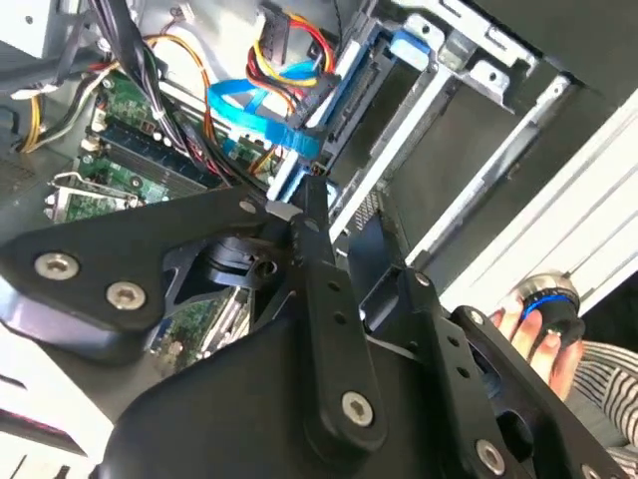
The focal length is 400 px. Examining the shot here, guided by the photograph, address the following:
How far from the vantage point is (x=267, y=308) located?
10.5 centimetres

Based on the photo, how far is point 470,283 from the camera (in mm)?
426

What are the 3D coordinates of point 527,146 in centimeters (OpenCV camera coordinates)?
(9.1, -4.0, 17.0)

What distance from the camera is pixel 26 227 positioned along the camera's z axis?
0.322 metres

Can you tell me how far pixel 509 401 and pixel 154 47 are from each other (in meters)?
0.332

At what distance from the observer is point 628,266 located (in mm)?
410

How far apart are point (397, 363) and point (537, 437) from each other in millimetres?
35

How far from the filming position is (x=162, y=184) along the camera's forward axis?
343mm

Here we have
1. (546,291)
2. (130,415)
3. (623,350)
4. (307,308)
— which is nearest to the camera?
(130,415)

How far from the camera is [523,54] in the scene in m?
0.154

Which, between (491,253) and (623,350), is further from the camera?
(623,350)

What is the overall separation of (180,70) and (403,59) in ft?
0.699

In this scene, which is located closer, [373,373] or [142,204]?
[373,373]

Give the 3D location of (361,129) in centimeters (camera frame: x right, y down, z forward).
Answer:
(2.1, -5.1, 18.8)

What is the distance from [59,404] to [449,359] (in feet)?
0.238

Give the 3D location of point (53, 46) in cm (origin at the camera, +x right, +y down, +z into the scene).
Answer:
(-15.3, -11.1, 22.7)

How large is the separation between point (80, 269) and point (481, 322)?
103 mm

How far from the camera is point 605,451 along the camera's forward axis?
84 mm

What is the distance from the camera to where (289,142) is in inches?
6.14

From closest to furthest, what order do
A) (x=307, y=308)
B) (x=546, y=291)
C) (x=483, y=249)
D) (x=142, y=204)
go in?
(x=307, y=308) < (x=483, y=249) < (x=142, y=204) < (x=546, y=291)

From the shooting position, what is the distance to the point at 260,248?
0.342 feet

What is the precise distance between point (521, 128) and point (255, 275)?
135 mm

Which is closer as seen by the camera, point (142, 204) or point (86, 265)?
point (86, 265)
